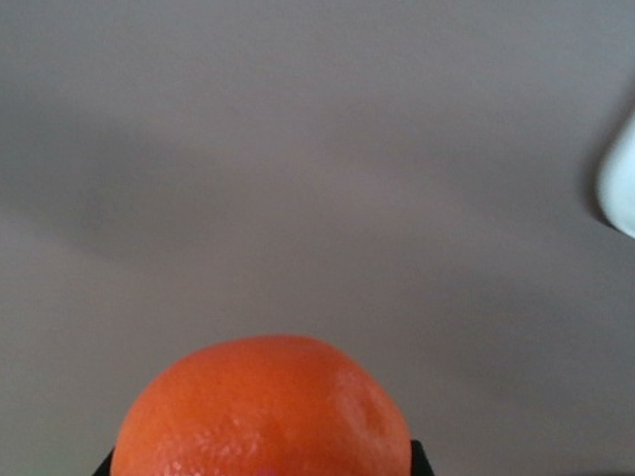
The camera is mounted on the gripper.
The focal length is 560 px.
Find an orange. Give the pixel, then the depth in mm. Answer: (262,462), 106 mm
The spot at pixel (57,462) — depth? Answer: Roughly 413 mm from the viewpoint.
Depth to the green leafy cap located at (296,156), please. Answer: I don't see a green leafy cap.
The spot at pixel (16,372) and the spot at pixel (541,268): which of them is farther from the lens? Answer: Looks like the spot at pixel (16,372).
